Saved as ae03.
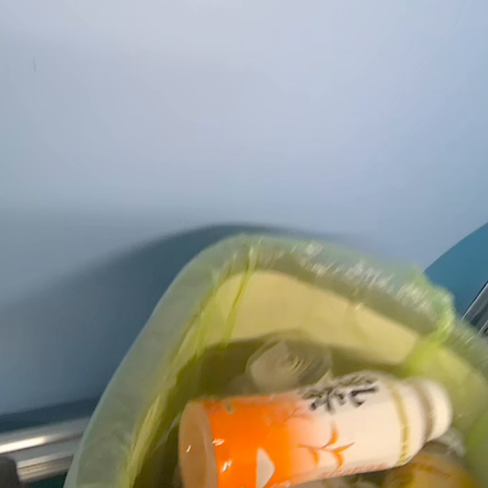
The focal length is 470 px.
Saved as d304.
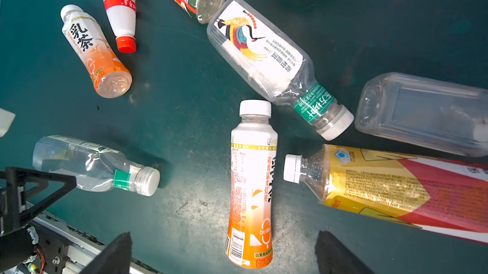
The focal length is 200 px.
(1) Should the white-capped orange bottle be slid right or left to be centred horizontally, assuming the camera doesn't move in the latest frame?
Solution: right
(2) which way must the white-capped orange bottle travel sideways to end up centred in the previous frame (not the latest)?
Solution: left
